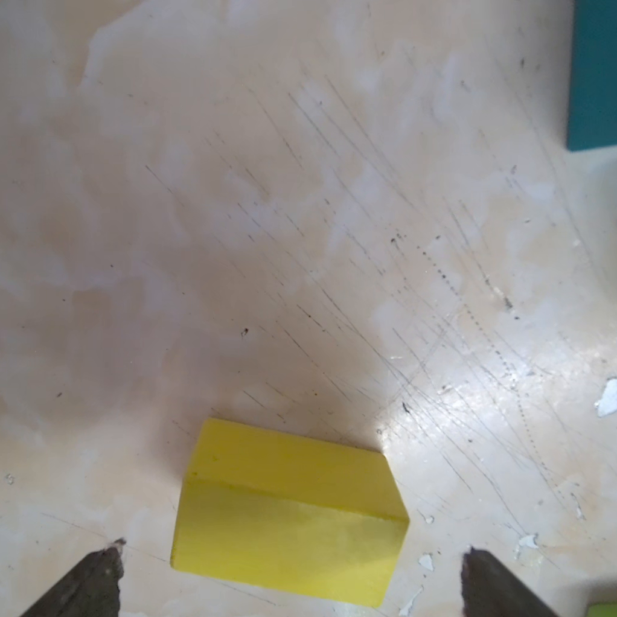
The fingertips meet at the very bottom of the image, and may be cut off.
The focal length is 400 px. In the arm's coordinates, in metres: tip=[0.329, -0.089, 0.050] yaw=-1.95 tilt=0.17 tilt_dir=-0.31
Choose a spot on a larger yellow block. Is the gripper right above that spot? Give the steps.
Larger yellow block: pixel (291, 511)
Going straight down, the gripper lands at: (282, 543)
Gap right in the picture ≈ 0.002 m
Gap up in the picture ≈ 0.009 m
Picture right, in the arm's axes = (cos(yaw), sin(yaw)) = (cos(-1.95), sin(-1.95)) = (-0.370, -0.929)
Picture up, in the arm's axes = (-sin(yaw), cos(yaw)) = (0.929, -0.370)
Move = gap right × picture right + gap up × picture up = 0.002 × (-0.370, -0.929) + 0.009 × (0.929, -0.370) = (0.008, -0.005) m
Goal = tip + move = (0.329, -0.089) + (0.008, -0.005) = (0.337, -0.094) m
Distance to move = √(0.008² + (-0.005)²) = 0.009 m
Lined up (within 0.02 m)? 0.009 < 0.02, so yes
